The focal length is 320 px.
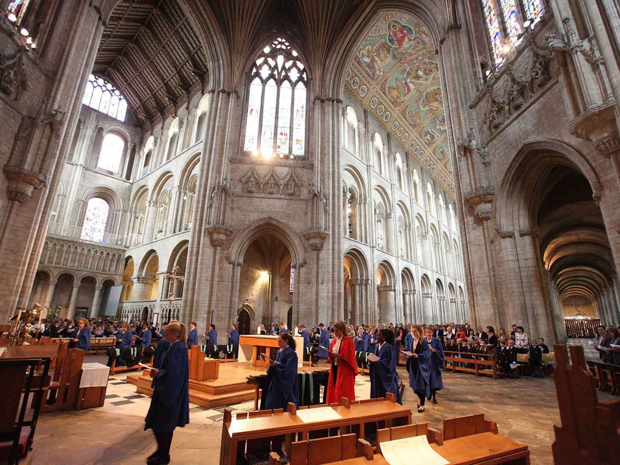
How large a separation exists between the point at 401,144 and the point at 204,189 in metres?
17.5

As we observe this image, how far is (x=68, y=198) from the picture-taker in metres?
21.2

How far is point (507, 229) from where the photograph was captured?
9269 mm

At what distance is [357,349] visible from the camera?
1133 cm

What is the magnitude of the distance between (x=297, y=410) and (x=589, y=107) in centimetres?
775

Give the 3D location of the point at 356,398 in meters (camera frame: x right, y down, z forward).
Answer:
(0.93, 3.27, 6.19)

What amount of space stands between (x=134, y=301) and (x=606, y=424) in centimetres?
2333

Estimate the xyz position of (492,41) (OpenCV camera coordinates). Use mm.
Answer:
(6355, -6630, 10795)

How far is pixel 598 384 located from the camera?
21.9 feet

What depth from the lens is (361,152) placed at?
21.1 m

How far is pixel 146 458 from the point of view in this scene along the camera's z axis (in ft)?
10.6

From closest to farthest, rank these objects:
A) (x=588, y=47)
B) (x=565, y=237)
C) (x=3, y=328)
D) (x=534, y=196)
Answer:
(x=588, y=47)
(x=3, y=328)
(x=534, y=196)
(x=565, y=237)

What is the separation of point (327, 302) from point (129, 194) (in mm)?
18309

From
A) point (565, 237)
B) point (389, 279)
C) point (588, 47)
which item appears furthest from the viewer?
point (389, 279)

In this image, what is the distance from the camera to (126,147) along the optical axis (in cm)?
2532

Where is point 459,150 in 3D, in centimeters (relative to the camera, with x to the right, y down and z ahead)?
(515, -282, 1071)

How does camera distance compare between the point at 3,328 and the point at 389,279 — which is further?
the point at 389,279

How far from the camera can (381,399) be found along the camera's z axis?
10.9 ft

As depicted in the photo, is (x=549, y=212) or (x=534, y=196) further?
(x=549, y=212)

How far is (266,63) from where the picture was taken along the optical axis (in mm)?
18407

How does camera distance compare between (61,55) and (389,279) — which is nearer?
(61,55)

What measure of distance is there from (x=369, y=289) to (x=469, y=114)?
1104 centimetres

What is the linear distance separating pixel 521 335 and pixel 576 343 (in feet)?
44.8
